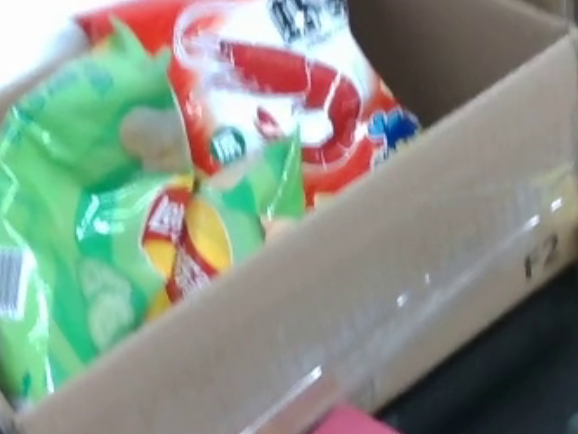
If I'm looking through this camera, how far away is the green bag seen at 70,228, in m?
Depth: 0.464 m.
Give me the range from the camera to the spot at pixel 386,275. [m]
I'd say 0.484 m.
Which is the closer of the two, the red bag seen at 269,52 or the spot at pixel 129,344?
Should be the spot at pixel 129,344.
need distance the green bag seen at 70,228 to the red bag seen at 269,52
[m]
0.153 m
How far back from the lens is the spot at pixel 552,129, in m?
Maybe 0.519 m.
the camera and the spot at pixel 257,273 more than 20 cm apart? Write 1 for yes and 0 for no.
1
